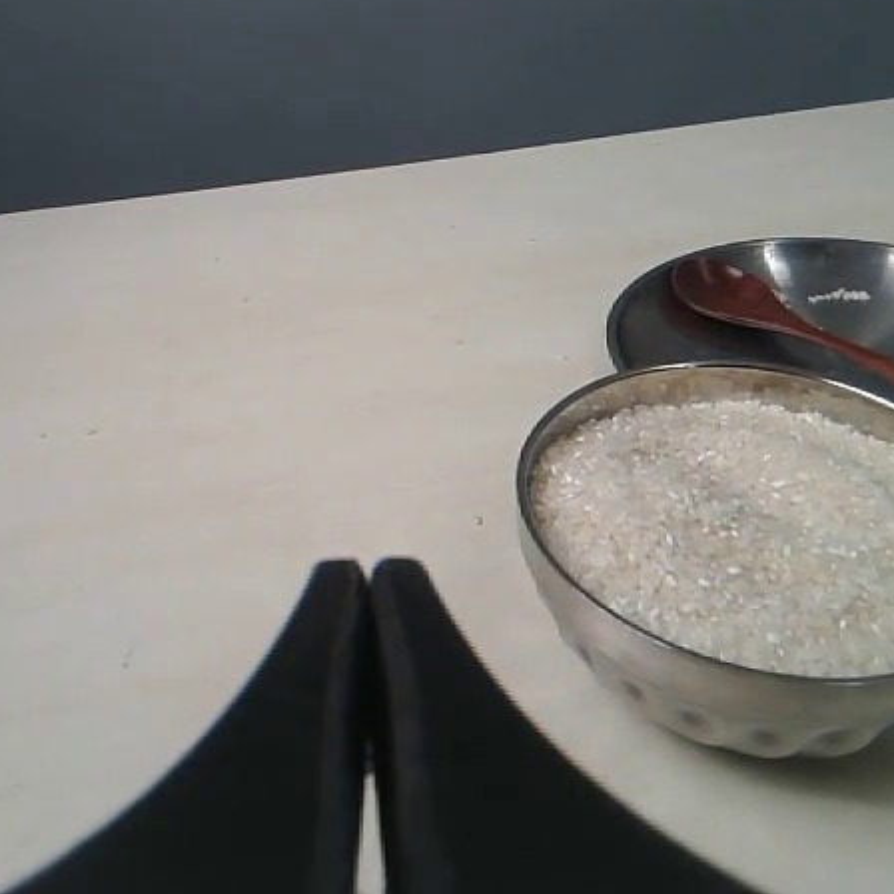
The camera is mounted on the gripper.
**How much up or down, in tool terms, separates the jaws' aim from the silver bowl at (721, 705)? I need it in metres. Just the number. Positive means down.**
0.092

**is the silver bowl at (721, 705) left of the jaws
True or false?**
False

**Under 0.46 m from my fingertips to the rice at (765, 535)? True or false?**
True

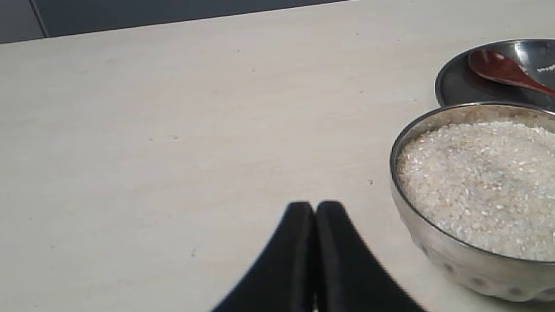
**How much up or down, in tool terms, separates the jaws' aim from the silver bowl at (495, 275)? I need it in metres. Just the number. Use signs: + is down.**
0.091

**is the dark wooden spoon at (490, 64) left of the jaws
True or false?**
False

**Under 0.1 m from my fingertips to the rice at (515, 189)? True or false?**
False

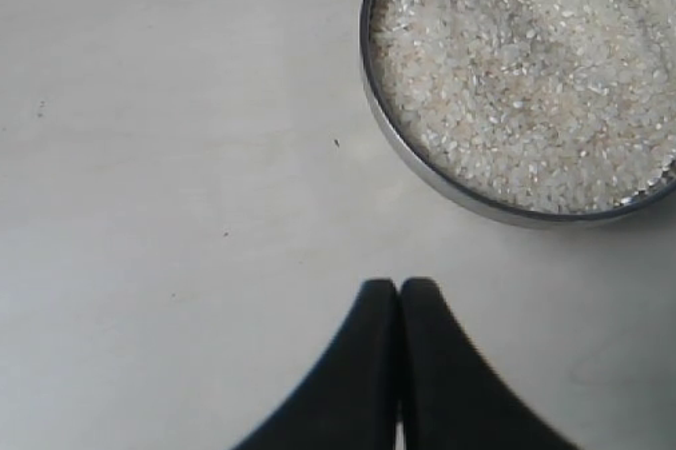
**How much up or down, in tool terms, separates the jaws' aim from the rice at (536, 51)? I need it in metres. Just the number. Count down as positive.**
-0.021

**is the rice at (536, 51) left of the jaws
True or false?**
False

